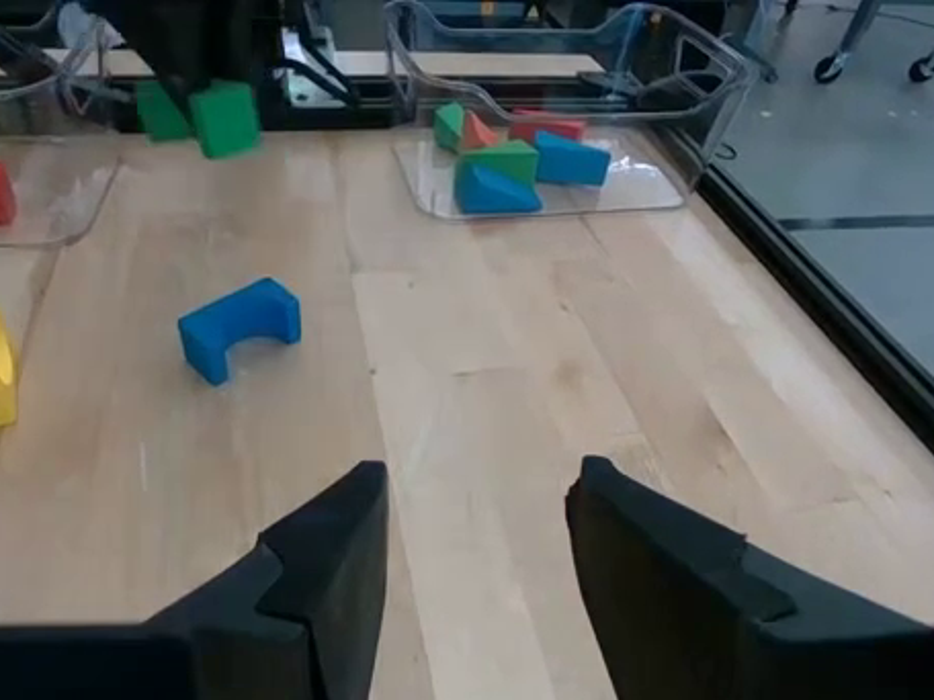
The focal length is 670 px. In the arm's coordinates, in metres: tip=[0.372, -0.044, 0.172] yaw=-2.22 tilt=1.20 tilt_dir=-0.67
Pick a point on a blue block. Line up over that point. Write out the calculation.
Blue block: at (255, 314)
Going straight down, the gripper lands: below the image
Gap right in the image ~ -0.098 m
Gap up in the image ~ 0.230 m
Image right, in the arm's axes = (cos(yaw), sin(yaw)) = (cos(-2.22), sin(-2.22)) = (-0.605, -0.797)
Image up, in the arm's axes = (-sin(yaw), cos(yaw)) = (0.797, -0.605)
Move = gap right * image right + gap up * image up = -0.098 * (-0.605, -0.797) + 0.230 * (0.797, -0.605) = (0.243, -0.061) m
Target = tip + move = (0.372, -0.044) + (0.243, -0.061) = (0.615, -0.105) m
Length of the move = sqrt(0.243**2 + (-0.061)**2) = 0.251 m
Lined up to begin with (within 0.02 m)? 0.251 >= 0.02, so no
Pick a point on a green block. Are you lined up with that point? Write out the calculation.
Green block: at (226, 121)
Going straight down, the gripper lands: below the image
Gap right in the image ~ -0.109 m
Gap up in the image ~ 0.268 m
Image right, in the arm's axes = (cos(yaw), sin(yaw)) = (cos(-2.22), sin(-2.22)) = (-0.605, -0.797)
Image up, in the arm's axes = (-sin(yaw), cos(yaw)) = (0.797, -0.605)
Move = gap right * image right + gap up * image up = -0.109 * (-0.605, -0.797) + 0.268 * (0.797, -0.605) = (0.280, -0.075) m
Target = tip + move = (0.372, -0.044) + (0.280, -0.075) = (0.652, -0.119) m
Length of the move = sqrt(0.280**2 + (-0.075)**2) = 0.290 m
Lined up (within 0.02 m)? 0.290 >= 0.02, so no
